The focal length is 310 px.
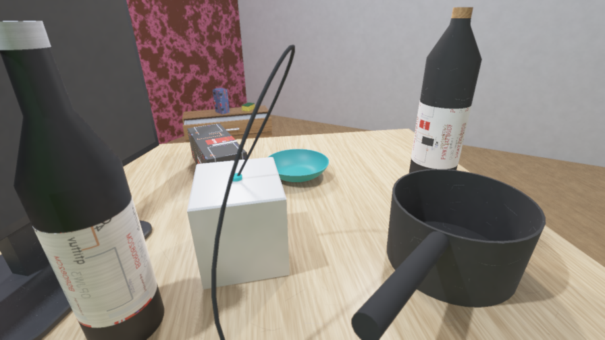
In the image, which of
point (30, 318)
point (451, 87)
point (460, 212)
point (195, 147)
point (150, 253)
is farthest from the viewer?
point (195, 147)

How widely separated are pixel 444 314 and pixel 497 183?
0.646 feet

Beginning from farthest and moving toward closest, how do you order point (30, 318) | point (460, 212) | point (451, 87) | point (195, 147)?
1. point (195, 147)
2. point (451, 87)
3. point (460, 212)
4. point (30, 318)

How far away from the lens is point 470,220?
1.565 feet

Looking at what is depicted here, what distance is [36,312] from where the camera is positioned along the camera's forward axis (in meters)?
0.349

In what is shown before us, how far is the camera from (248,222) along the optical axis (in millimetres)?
358

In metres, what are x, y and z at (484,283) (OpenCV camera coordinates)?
(0.198, 0.124, 0.342)

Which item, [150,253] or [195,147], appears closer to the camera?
[150,253]

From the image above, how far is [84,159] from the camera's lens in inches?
9.65

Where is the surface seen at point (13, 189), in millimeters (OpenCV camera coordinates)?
(-334, 23, 363)

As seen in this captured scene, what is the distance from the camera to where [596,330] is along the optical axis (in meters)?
0.333

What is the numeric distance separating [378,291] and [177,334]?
23.0cm

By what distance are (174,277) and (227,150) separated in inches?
10.36

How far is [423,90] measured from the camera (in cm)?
57.0

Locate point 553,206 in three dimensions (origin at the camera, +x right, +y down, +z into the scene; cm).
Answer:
(163.7, 24.0, 205.4)

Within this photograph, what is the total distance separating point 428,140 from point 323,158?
0.212 m

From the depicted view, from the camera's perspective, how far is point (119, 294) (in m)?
0.291

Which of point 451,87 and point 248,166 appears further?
point 451,87

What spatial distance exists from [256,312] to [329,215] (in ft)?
0.705

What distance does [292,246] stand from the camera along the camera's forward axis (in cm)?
45.9

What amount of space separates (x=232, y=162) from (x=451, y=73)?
0.381m

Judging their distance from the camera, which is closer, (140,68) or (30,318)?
(30,318)

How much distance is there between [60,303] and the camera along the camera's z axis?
1.178 feet
